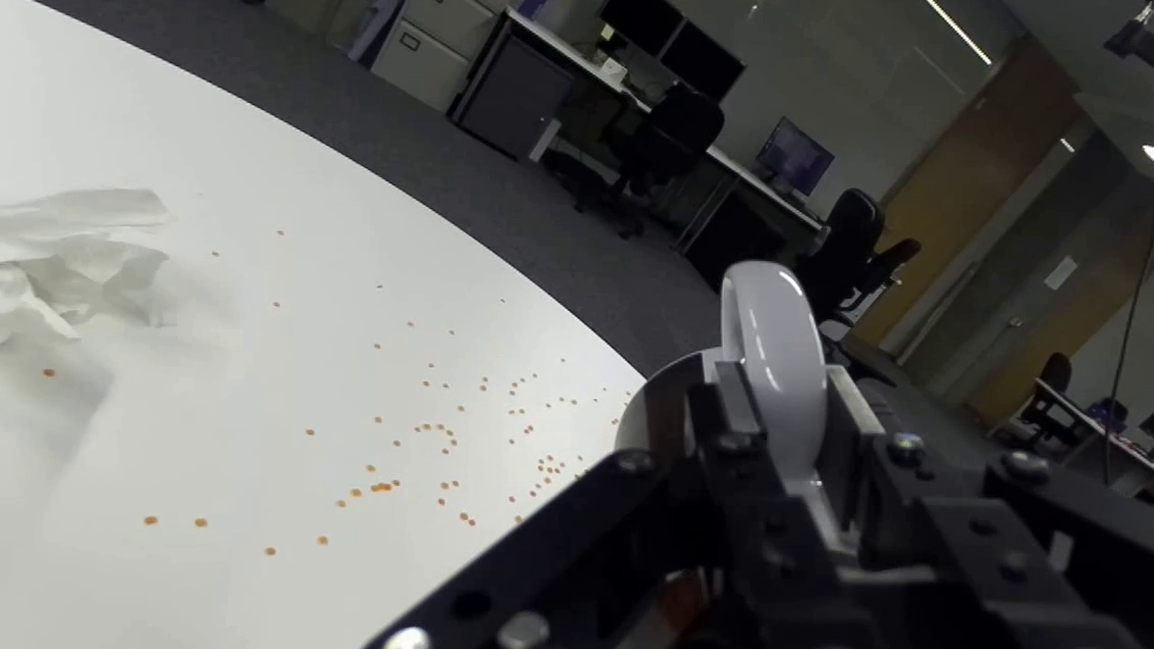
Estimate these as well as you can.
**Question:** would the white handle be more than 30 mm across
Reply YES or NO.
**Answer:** NO

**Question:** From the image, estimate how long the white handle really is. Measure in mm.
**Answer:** roughly 53 mm

